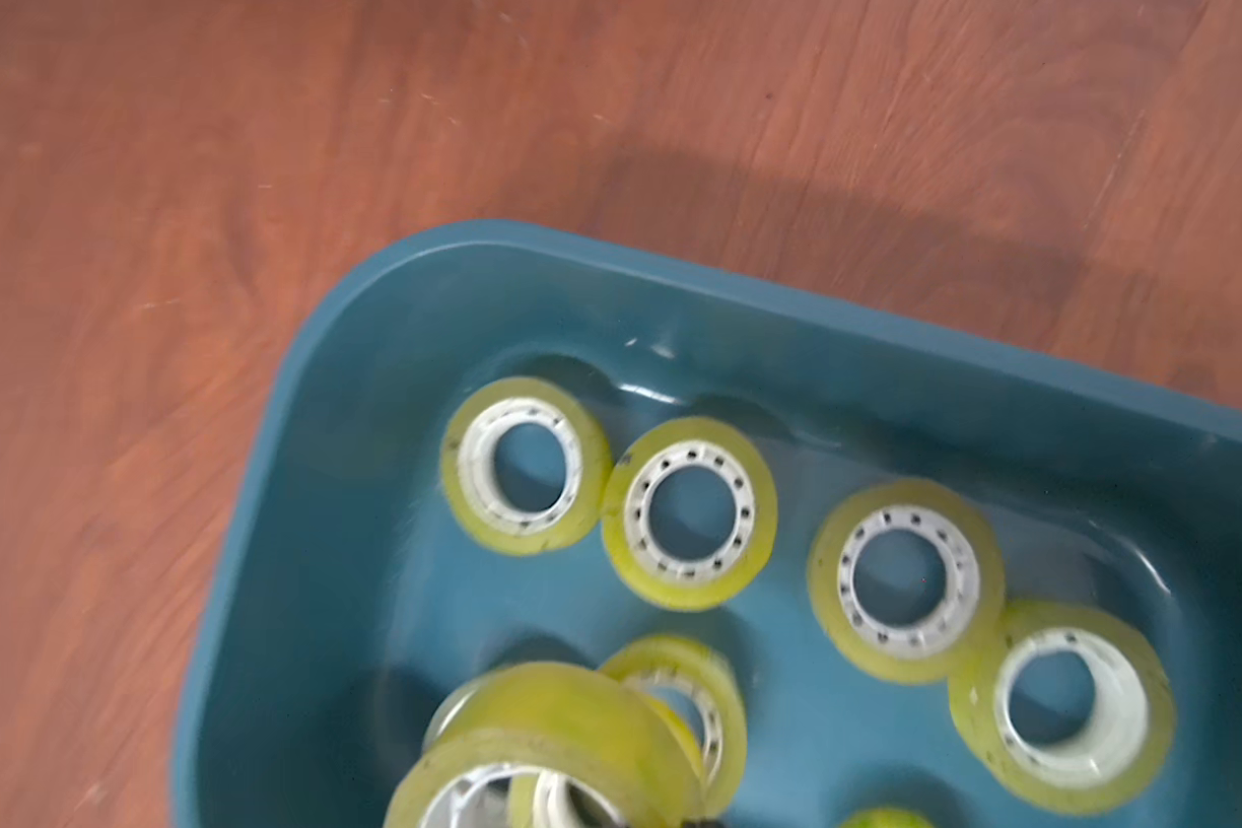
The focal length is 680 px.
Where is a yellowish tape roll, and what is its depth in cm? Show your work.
Location: (1081, 776)
Opposite edges: (1007, 788), (1129, 627)
Size in pixels = √((1129 − 1007)² + (788 − 627)²) = 202 px
Actual size ≈ 4.8 cm
Depth = focal length × actual size / size in pixels = 680 × 4.8 / 202 = 16.2 cm
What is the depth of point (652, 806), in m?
0.086
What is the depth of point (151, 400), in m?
0.228
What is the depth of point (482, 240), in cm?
14.8
